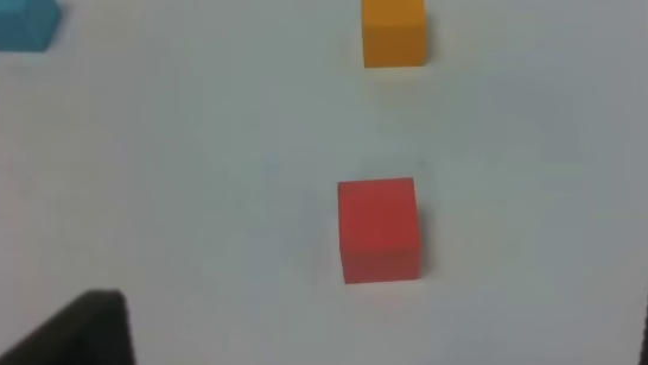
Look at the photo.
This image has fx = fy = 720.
The lateral correction needed for the teal-blue block at (x=17, y=8) is to the left.
Measured left/right from the fingertips, the orange block at (x=393, y=23) sits 2.9 cm right.
I need to move sideways to line up with the red block at (x=379, y=228), and the move is 1.4 cm right.
The approach depth from the fingertips to the orange block at (x=393, y=23) is about 32.1 cm.
